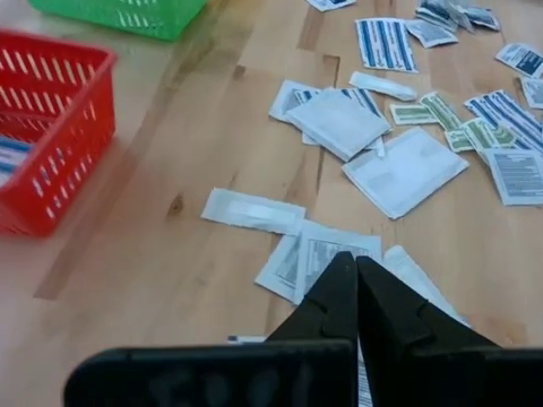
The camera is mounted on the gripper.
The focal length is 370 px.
Looking through the camera, the white paper packet @ (238, 209) is about 8.9 inches away.
From one end to the other, the white paper packet @ (238, 209) is roughly 2.3 inches.
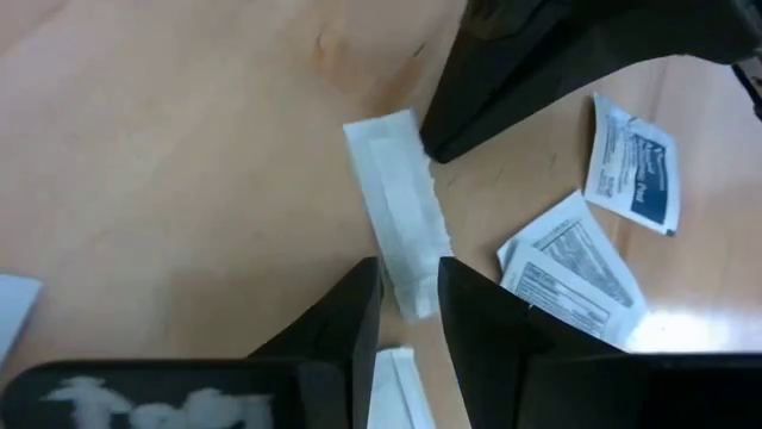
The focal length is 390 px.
Looking through the camera, the narrow white packet @ (389, 160) is about 4.7 inches away.
From one end to the other, the narrow white packet @ (389, 160) is roughly 2.4 inches.
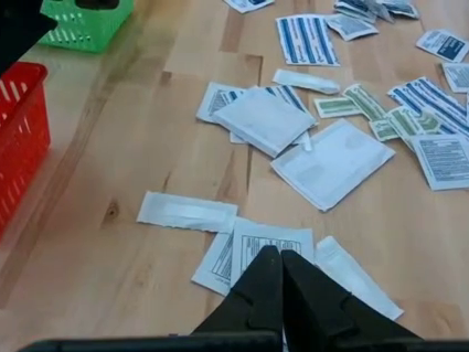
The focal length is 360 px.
Looking through the camera, the white paper packet @ (286, 77) is about 12.8 inches away.
From one end to the other, the plain narrow oblong packet @ (168, 210) is roughly 2.3 inches.
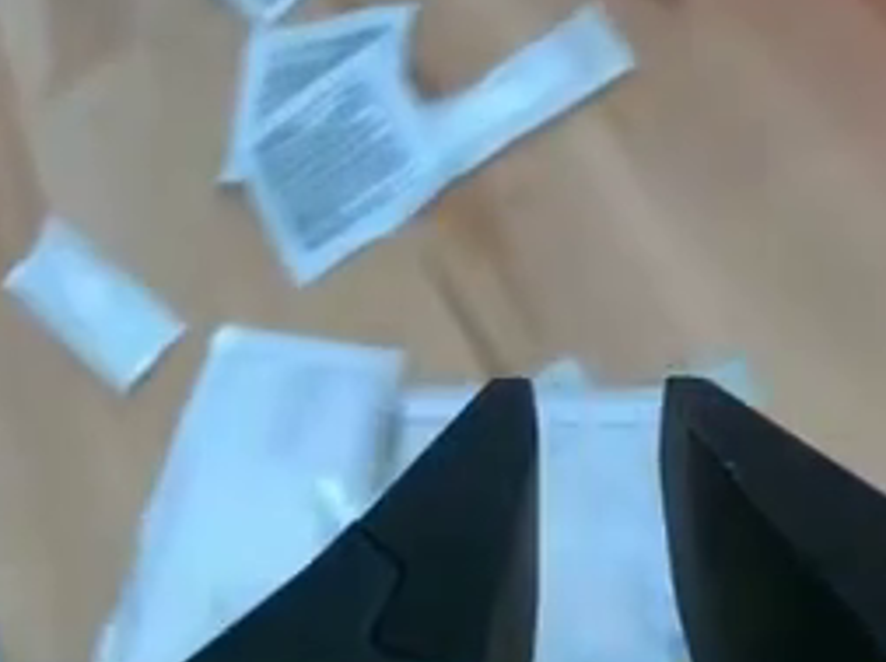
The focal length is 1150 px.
Looking through the camera, the narrow white packet @ (106, 316) is about 11.5 inches away.
